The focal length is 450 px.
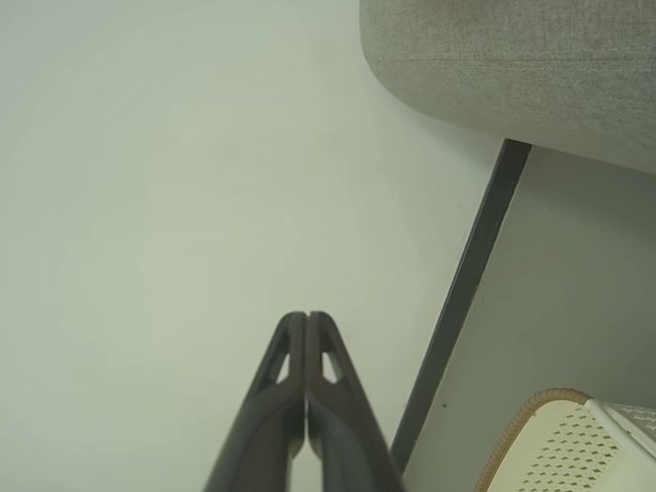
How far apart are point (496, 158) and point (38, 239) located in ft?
2.066

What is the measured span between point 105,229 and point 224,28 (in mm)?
283

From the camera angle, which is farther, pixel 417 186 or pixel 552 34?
pixel 417 186

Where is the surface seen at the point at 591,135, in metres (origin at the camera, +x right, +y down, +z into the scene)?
(0.147, -0.061, 0.258)

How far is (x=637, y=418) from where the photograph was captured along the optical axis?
363 mm

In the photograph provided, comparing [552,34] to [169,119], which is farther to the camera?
[169,119]

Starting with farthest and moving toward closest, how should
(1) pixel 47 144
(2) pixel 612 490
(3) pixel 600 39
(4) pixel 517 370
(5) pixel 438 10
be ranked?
(4) pixel 517 370
(1) pixel 47 144
(2) pixel 612 490
(5) pixel 438 10
(3) pixel 600 39

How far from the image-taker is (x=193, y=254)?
63.0cm

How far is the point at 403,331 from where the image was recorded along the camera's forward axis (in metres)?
0.758

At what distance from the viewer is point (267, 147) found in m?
0.598

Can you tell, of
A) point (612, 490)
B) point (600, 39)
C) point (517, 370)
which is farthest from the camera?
point (517, 370)

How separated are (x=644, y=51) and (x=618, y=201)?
0.418 meters

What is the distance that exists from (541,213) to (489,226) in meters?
0.083

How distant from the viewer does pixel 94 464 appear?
2.380 ft

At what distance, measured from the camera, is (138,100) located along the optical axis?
0.545 m

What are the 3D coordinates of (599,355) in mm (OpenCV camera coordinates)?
(328, 130, 523)

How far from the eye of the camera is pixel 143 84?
539mm

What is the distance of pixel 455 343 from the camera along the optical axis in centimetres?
78.8

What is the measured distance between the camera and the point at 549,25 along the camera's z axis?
0.221 m

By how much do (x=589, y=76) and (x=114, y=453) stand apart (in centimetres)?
82.6

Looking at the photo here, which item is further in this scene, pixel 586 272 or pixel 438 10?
pixel 586 272

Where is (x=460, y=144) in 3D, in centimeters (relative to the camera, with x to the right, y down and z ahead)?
(18.7, -14.0, 65.5)

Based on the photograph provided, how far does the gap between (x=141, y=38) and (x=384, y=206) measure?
361 millimetres
